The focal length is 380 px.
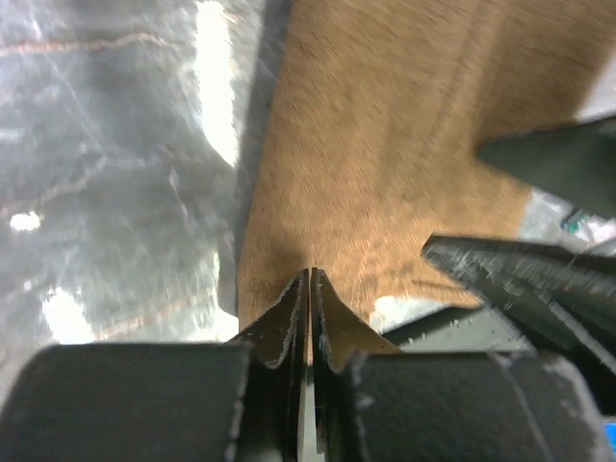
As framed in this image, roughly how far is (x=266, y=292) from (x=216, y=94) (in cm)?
8.2

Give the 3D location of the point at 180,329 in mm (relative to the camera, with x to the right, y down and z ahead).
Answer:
(-55, 40, 154)

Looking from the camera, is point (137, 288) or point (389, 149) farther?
point (389, 149)

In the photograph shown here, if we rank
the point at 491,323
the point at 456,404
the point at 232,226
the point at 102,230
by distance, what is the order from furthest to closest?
the point at 491,323 > the point at 232,226 > the point at 102,230 > the point at 456,404

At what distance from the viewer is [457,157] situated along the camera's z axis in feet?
0.574

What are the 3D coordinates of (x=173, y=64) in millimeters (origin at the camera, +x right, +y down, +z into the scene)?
(-39, -46, 103)

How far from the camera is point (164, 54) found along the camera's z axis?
3.97 inches

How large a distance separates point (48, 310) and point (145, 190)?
0.170 feet

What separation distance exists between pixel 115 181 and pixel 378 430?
0.107 m

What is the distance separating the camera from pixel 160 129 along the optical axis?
0.110 m

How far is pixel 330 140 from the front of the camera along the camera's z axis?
0.139 m

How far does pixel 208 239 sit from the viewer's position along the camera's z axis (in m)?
0.138

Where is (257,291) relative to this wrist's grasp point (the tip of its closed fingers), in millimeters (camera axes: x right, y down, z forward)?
(-22, 6, 10)

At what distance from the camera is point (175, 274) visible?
0.457ft

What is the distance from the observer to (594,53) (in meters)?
0.176

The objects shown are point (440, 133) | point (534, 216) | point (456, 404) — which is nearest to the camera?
point (456, 404)

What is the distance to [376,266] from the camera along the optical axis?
18.9 cm

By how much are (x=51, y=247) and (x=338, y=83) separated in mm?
105

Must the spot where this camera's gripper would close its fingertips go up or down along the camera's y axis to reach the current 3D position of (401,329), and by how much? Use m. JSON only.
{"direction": "down", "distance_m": 0.046}

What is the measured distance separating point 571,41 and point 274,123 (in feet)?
0.470

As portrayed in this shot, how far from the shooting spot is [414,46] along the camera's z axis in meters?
0.135

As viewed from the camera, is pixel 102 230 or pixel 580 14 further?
pixel 580 14

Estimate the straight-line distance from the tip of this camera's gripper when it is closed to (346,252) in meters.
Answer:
0.031

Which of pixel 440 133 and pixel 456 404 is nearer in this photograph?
pixel 456 404

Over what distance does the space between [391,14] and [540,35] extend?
3.14 inches

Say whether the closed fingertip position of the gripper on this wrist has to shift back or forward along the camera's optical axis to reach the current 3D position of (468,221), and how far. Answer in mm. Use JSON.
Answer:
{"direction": "forward", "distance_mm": 53}

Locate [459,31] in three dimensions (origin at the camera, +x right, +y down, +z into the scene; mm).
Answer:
(55, -76, 140)
